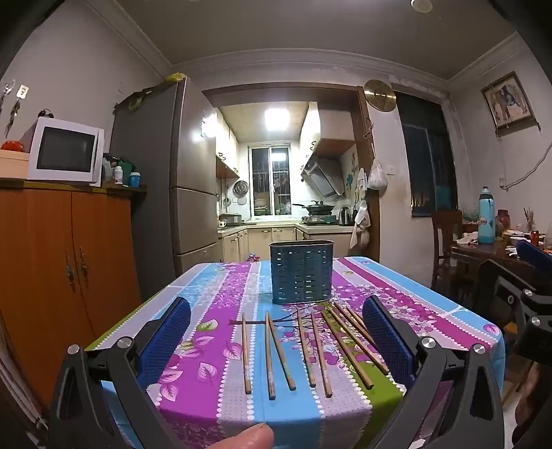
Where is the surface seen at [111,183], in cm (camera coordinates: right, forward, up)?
(-75.4, 75.0, 23.8)

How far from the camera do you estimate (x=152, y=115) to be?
0.973 m

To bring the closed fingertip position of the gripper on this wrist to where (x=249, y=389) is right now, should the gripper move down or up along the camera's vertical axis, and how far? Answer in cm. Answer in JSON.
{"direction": "down", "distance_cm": 15.6}

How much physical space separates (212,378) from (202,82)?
86.84 inches

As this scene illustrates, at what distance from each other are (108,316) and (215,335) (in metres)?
0.740

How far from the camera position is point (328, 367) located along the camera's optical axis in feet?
0.820

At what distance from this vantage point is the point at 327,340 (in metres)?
0.320

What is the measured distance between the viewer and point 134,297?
906 millimetres

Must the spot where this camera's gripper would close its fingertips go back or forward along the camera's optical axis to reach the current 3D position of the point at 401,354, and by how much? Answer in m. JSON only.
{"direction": "back", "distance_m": 0.066}

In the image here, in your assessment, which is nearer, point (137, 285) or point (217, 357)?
point (217, 357)

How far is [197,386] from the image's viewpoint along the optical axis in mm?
212

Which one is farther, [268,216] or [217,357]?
[268,216]

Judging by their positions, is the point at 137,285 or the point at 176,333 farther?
the point at 137,285

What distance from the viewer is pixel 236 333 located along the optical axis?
355 mm

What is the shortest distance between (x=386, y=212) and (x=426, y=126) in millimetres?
1209

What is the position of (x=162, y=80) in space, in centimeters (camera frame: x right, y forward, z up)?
(-112.8, 149.2, 154.6)

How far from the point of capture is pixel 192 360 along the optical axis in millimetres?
269

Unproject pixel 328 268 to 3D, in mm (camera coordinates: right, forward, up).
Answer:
(126, 482, -77)

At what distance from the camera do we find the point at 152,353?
2.66 inches

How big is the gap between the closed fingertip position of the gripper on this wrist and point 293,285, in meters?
0.358

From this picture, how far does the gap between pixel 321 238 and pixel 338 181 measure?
0.959 m

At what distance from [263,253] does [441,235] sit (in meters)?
2.604

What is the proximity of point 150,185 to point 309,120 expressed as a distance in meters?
2.061

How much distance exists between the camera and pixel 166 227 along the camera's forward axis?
100.9 centimetres

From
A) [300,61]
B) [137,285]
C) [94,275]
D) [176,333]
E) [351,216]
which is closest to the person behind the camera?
[176,333]

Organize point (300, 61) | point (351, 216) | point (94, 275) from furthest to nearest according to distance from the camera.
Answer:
point (351, 216)
point (300, 61)
point (94, 275)

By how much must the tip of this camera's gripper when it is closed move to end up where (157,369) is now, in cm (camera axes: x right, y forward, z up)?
(-5.0, -6.3, -2.3)
